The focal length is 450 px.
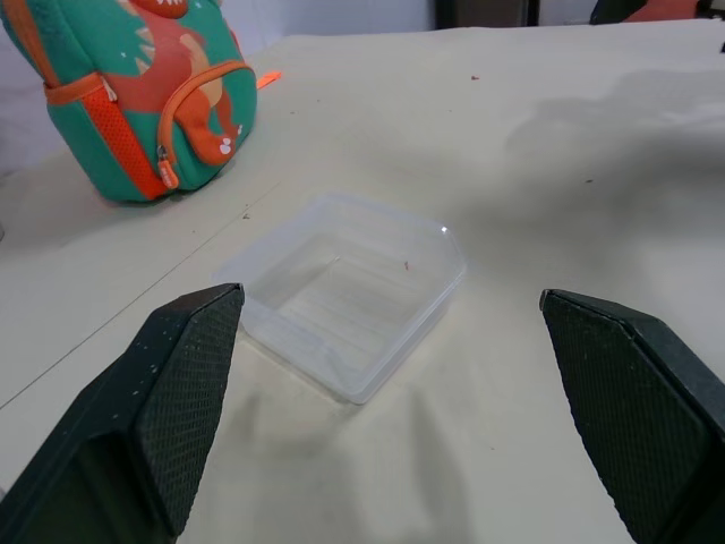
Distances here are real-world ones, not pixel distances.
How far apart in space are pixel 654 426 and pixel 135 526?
7.7 centimetres

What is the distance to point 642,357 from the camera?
0.224 ft

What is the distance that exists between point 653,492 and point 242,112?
18.20 inches

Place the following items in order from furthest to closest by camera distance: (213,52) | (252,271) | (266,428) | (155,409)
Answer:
(213,52)
(252,271)
(266,428)
(155,409)

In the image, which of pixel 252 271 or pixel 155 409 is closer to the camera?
pixel 155 409

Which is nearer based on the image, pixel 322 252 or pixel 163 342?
pixel 163 342

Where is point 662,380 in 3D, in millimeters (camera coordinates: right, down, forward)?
(44, 16, 65)

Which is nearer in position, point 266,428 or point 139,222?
point 266,428

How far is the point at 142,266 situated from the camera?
0.362 metres

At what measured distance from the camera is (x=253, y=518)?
0.612ft

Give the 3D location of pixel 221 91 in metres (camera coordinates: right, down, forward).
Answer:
(-0.131, -0.171, 0.413)

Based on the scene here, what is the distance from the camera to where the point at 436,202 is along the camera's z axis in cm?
35.5

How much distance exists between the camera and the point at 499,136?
1.402ft

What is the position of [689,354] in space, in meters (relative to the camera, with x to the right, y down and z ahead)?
(0.051, 0.012, 0.068)

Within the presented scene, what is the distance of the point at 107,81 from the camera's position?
35.1 centimetres

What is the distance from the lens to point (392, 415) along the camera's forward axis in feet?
0.702

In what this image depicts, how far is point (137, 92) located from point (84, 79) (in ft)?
0.124

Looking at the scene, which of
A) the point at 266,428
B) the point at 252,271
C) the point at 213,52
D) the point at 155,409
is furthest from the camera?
the point at 213,52

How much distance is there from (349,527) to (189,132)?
0.345 meters

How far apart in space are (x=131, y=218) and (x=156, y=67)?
0.149m

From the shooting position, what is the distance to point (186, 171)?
1.355ft

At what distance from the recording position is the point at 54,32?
32.2 centimetres

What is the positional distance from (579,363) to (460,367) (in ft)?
0.479
